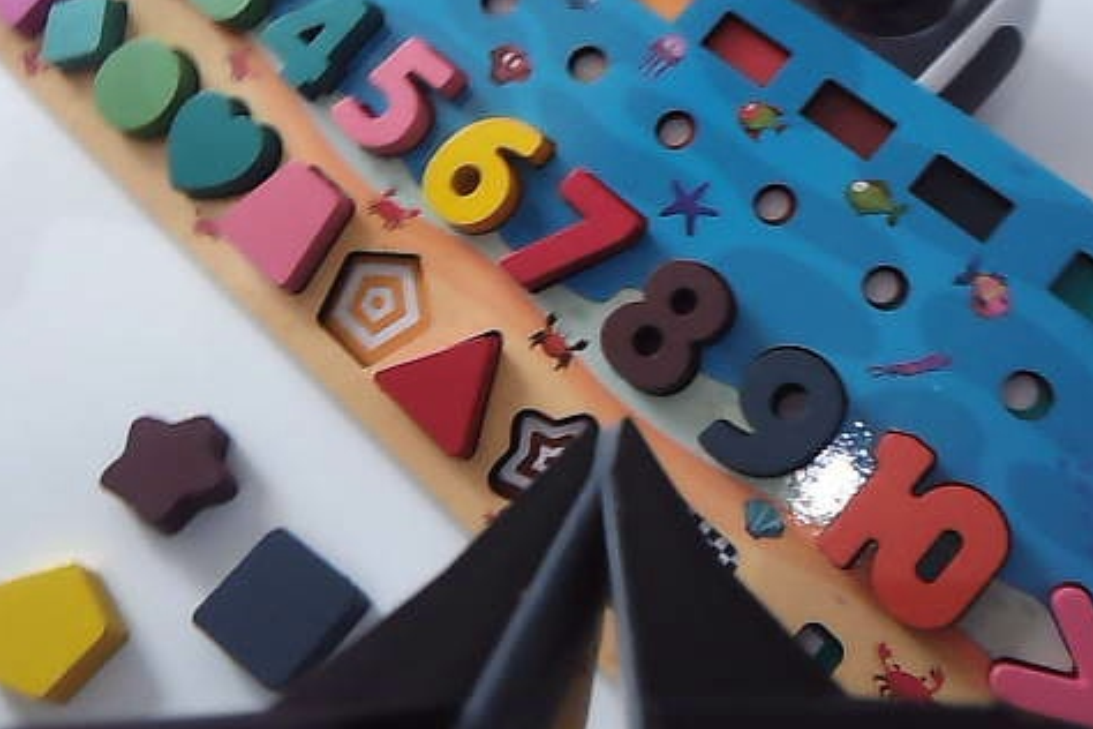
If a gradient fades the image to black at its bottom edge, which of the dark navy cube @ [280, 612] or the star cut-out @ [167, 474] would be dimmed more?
the dark navy cube

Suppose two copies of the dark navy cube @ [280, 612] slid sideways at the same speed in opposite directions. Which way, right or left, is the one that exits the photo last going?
right

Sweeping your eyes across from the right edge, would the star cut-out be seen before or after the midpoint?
after

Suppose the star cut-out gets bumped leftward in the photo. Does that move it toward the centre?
no

